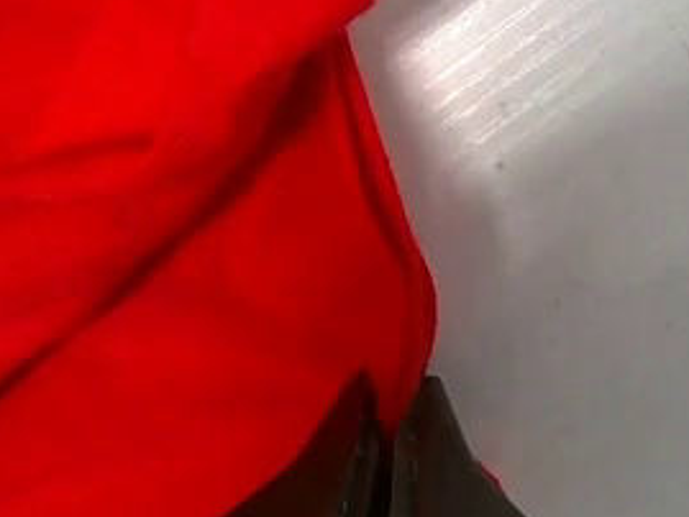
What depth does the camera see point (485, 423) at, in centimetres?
14.9
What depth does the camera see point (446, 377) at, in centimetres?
14.7
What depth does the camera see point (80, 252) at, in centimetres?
14.3
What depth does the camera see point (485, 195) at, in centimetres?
13.6
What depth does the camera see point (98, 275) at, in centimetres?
14.5
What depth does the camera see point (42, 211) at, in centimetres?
14.3
